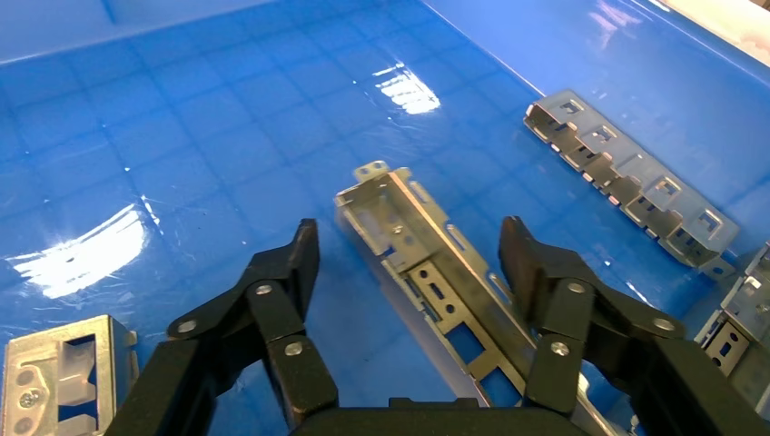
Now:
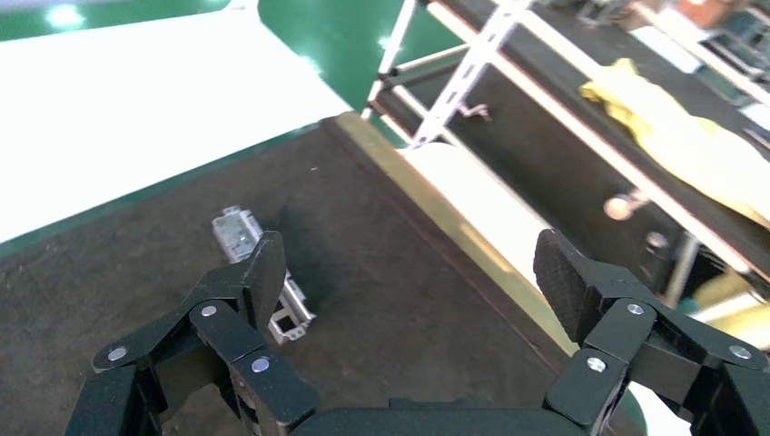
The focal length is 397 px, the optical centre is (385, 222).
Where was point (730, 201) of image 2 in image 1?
out of view
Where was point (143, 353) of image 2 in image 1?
on the gripper
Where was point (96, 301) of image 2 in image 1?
out of view
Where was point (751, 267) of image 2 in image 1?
out of view
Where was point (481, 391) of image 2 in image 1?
out of view
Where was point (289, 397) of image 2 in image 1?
on the gripper
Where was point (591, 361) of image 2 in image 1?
on the gripper
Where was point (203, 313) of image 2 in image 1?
on the gripper
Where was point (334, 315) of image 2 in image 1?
out of view
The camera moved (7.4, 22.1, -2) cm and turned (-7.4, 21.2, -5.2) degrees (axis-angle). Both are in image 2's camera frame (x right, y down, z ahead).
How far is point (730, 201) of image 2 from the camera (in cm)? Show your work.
Same point in image 1: out of view, so can't triangulate
Estimated depth ≈ 76.1 cm
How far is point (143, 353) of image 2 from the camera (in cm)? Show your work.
Same point in image 1: it moves with the camera, so can't triangulate
Estimated depth ≈ 9.2 cm
